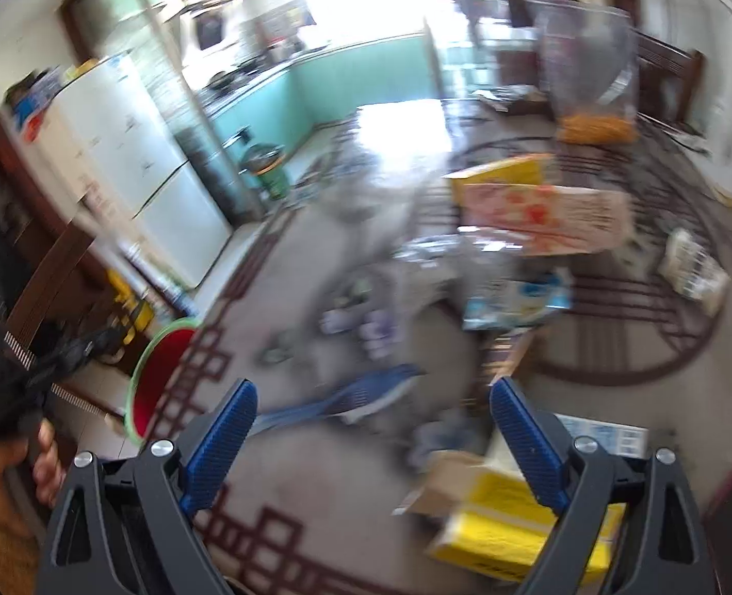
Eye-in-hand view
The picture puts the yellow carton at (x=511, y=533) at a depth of 12.9 cm.
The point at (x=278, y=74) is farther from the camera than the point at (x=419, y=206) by 172.3 cm.
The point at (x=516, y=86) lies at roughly 52.3 cm from the camera.
